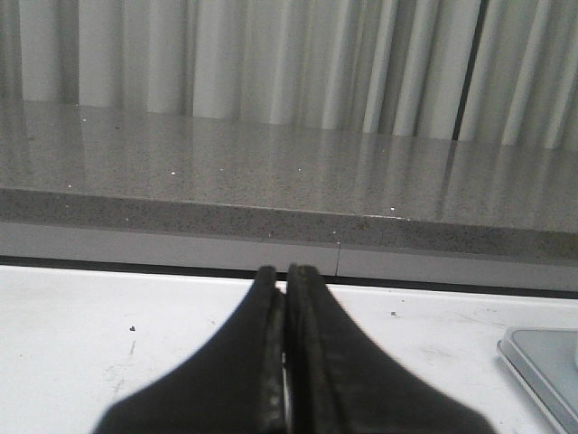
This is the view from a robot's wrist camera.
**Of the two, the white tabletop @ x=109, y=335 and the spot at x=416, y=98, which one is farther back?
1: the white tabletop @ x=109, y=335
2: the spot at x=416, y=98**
2

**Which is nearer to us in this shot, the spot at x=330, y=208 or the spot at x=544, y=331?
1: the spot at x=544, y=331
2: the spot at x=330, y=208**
1

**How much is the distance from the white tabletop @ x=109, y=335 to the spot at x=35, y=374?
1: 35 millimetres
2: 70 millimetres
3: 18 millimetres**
2

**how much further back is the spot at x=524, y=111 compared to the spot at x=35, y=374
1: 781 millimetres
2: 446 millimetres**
1

